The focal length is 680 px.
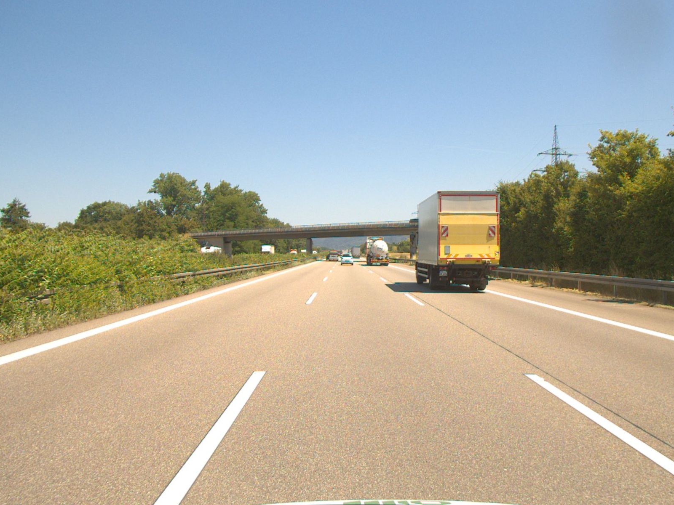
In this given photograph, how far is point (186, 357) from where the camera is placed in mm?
9964

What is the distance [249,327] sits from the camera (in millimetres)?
13900

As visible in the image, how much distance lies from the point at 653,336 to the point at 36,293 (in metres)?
11.9

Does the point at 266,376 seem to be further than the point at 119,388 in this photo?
Yes

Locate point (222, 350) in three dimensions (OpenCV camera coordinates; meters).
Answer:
(-1.80, 1.46, 10.73)

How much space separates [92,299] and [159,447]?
11.3m

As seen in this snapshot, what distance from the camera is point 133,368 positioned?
355 inches

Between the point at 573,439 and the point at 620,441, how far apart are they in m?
0.36

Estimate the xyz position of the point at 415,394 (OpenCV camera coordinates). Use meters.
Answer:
(0.85, 1.47, 7.37)

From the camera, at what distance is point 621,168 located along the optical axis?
97.6 ft

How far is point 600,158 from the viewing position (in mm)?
32212

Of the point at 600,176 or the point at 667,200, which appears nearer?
the point at 667,200

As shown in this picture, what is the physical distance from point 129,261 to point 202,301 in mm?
2401

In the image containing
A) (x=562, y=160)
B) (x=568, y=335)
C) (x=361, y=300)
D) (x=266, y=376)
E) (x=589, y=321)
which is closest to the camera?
(x=266, y=376)

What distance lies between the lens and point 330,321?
1531cm

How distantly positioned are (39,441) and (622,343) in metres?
9.55

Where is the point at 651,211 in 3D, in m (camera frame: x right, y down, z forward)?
(13.02, -1.62, 27.71)

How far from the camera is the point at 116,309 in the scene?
17.0m

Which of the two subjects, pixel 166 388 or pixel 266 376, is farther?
pixel 266 376

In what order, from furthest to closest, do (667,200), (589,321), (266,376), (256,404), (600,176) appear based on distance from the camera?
(600,176), (667,200), (589,321), (266,376), (256,404)

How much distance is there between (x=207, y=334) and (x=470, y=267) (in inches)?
745

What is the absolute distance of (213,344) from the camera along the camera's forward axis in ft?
37.0

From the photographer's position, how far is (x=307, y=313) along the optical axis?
17184 millimetres
